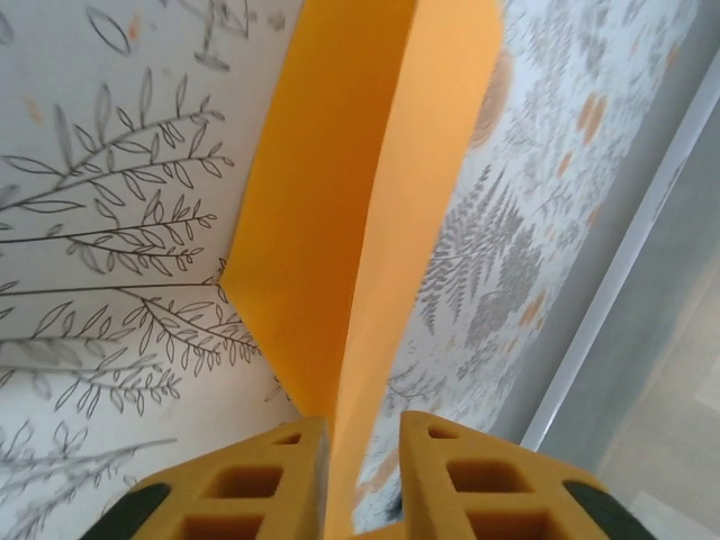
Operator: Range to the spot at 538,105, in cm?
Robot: 23.3 cm
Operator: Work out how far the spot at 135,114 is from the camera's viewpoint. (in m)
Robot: 0.077 m
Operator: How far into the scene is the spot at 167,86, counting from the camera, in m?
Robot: 0.080 m
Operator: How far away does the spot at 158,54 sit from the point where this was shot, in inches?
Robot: 3.0 in
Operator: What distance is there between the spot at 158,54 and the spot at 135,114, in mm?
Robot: 11 mm
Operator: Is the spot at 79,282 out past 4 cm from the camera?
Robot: yes
